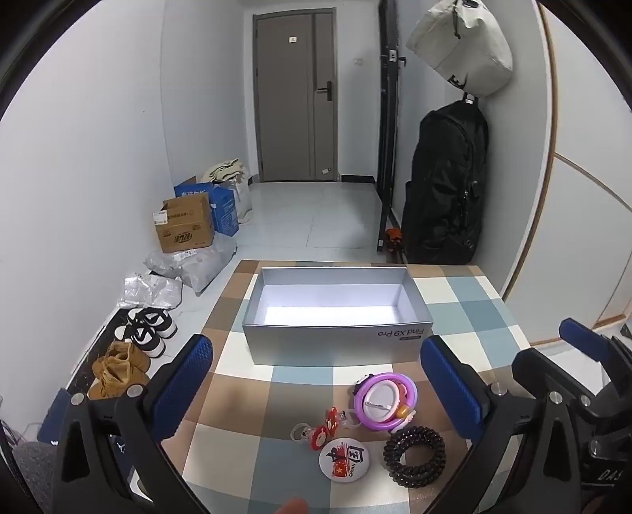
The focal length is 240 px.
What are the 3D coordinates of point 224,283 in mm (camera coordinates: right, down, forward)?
(-406, 62, 1043)

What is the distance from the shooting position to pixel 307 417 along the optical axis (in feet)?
0.635

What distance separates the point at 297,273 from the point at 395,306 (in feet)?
0.455

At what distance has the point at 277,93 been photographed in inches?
77.07

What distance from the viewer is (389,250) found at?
1.189 m

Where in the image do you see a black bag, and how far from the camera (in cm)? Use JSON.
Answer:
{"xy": [446, 186], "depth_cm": 45.6}

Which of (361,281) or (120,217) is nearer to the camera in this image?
(361,281)

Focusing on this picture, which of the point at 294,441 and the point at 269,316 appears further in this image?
the point at 269,316

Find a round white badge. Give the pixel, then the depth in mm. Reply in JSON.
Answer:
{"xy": [343, 459], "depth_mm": 154}

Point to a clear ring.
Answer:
(299, 431)

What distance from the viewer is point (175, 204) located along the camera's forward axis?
1.033 m

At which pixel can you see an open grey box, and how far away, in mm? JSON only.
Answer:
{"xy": [336, 316], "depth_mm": 304}

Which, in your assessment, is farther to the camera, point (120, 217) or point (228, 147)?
point (228, 147)

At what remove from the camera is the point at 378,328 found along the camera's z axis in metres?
0.209

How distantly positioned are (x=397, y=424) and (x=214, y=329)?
23.3cm

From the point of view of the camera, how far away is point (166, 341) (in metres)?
0.750

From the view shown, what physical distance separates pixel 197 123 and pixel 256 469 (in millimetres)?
1744

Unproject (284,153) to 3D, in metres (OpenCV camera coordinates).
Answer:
(-0.326, -1.218, 2.331)

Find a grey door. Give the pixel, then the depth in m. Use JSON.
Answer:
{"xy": [296, 99], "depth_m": 1.988}

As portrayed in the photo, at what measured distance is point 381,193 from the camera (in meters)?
2.053

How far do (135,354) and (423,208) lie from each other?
95.6 centimetres

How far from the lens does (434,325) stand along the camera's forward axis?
284 mm

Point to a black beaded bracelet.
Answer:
[415,457]
